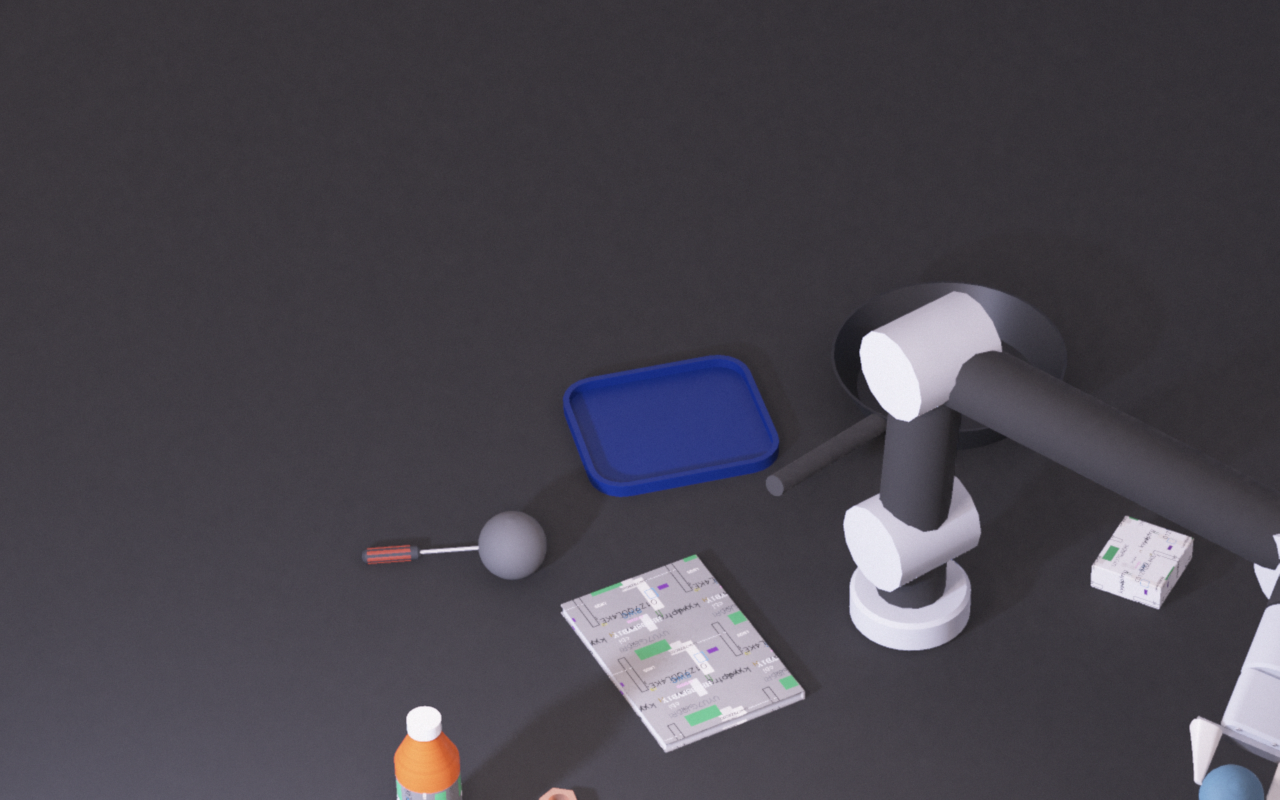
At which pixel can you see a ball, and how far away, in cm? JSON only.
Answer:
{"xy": [512, 545], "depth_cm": 398.8}

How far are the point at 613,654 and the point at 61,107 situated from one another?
1.10 metres

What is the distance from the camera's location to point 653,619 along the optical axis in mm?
3970

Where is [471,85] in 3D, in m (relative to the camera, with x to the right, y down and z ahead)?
(-0.190, -0.354, 4.656)

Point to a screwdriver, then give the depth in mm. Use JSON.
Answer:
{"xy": [402, 553], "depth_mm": 4047}

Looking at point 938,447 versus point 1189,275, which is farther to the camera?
point 1189,275

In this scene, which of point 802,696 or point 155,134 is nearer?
point 802,696

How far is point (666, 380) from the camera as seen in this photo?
4.25 metres

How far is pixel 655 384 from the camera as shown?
13.936 ft

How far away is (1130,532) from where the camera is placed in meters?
4.02

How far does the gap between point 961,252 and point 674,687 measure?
73.4 centimetres

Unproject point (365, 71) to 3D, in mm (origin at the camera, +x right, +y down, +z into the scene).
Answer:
(-310, -371, 4681)

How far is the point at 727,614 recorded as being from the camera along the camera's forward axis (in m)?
3.97

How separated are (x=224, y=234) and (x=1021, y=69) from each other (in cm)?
92.0

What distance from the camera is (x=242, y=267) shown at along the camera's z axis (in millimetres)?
4414

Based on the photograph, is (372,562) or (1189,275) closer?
(372,562)

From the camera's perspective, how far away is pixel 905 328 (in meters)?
3.72

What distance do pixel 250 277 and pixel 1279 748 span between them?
4.300ft

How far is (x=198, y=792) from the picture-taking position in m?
3.82
